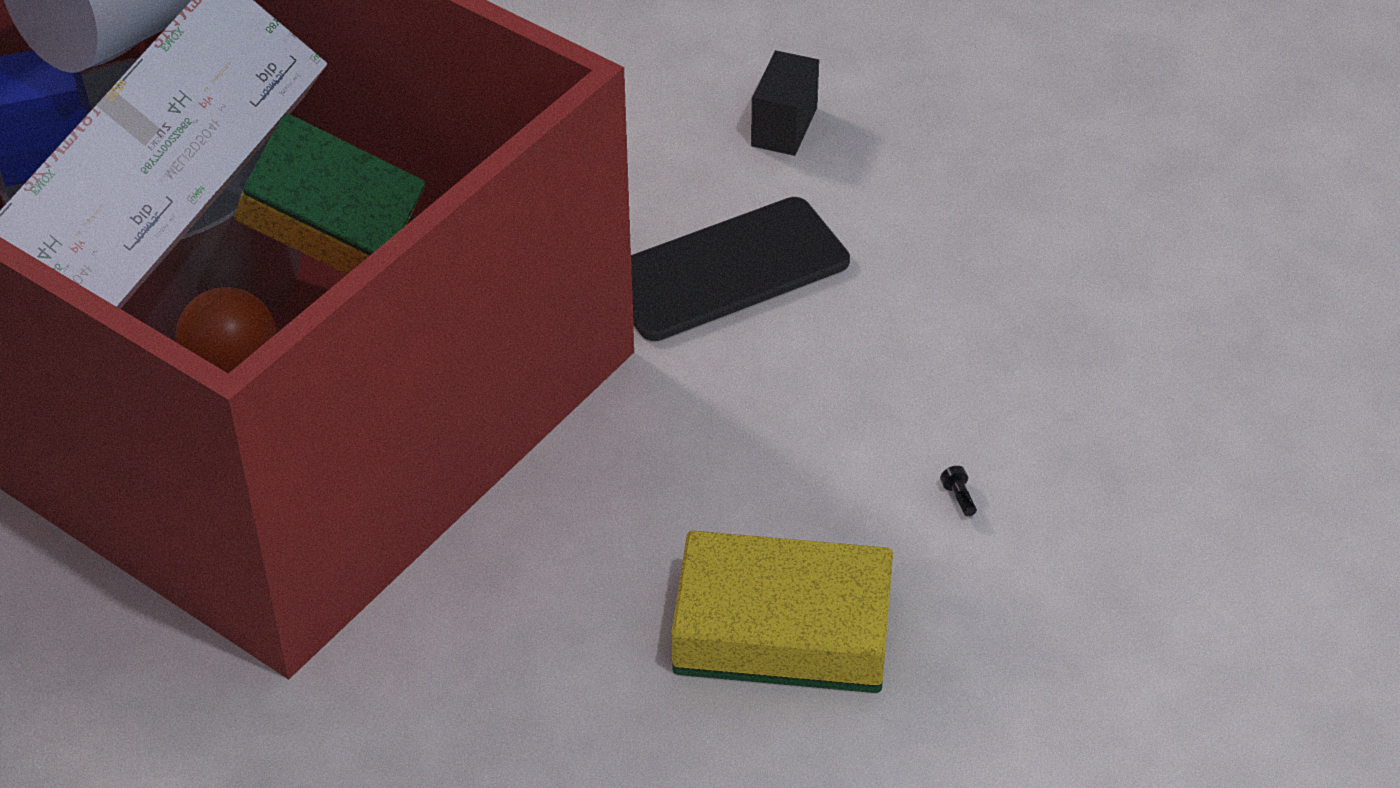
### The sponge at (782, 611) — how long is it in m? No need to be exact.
0.1

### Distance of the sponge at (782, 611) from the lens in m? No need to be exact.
1.3

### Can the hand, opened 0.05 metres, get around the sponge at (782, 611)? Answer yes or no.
no

